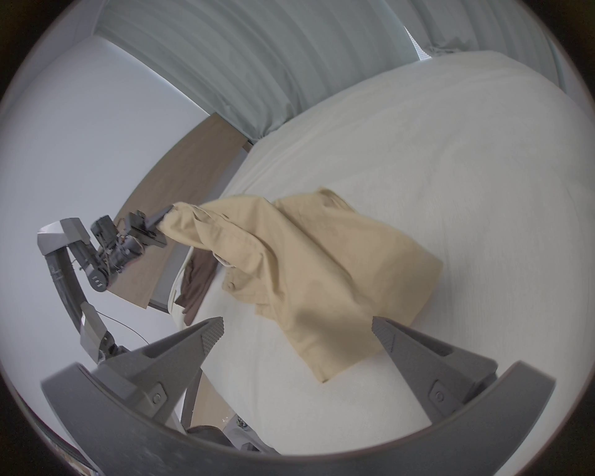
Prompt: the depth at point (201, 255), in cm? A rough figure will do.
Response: Roughly 52 centimeters.

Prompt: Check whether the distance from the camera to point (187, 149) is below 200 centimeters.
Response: yes

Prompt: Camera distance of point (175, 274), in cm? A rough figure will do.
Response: About 77 centimeters from the camera.

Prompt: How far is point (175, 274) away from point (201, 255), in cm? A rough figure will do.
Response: Estimated: 46 centimeters.

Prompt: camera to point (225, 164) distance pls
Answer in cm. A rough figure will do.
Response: 111 centimeters.

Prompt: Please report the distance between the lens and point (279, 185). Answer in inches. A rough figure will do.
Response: 19 inches.

